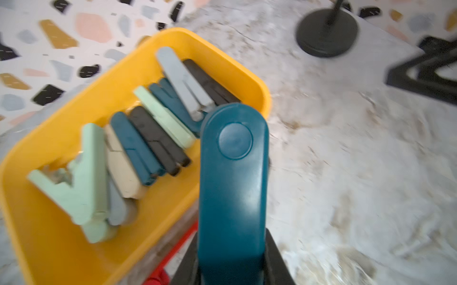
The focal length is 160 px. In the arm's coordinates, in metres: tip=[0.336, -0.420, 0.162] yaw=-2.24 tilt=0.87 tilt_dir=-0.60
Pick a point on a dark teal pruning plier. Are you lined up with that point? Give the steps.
Dark teal pruning plier: at (233, 173)
Where the gripper would land if it went straight down: (226, 238)
Error right in the picture ≈ 0.007 m
Error up in the picture ≈ 0.027 m
Picture right, in the arm's axes = (cos(yaw), sin(yaw)) = (cos(-2.24), sin(-2.24)) = (-0.620, -0.784)
Picture up, in the arm's axes = (-sin(yaw), cos(yaw)) = (0.784, -0.620)
Move = error right · picture right + error up · picture up = 0.007 · (-0.620, -0.784) + 0.027 · (0.784, -0.620) = (0.017, -0.022) m
Target = tip + move = (0.336, -0.420) + (0.017, -0.022) = (0.353, -0.442) m
Distance to move = √(0.017² + (-0.022)²) = 0.028 m
Lined up (within 0.02 m)? 0.028 ≥ 0.02, so no
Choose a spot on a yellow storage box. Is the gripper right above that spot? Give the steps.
Yellow storage box: at (226, 61)
Where the gripper would land if it went straight down: (226, 238)
Error right in the picture ≈ -0.003 m
Error up in the picture ≈ 0.217 m
Picture right, in the arm's axes = (cos(yaw), sin(yaw)) = (cos(-2.24), sin(-2.24)) = (-0.620, -0.784)
Picture up, in the arm's axes = (-sin(yaw), cos(yaw)) = (0.784, -0.620)
Move = error right · picture right + error up · picture up = -0.003 · (-0.620, -0.784) + 0.217 · (0.784, -0.620) = (0.172, -0.132) m
Target = tip + move = (0.336, -0.420) + (0.172, -0.132) = (0.508, -0.552) m
Distance to move = √(0.172² + (-0.132)²) = 0.217 m
Lined up (within 0.02 m)? 0.217 ≥ 0.02, so no
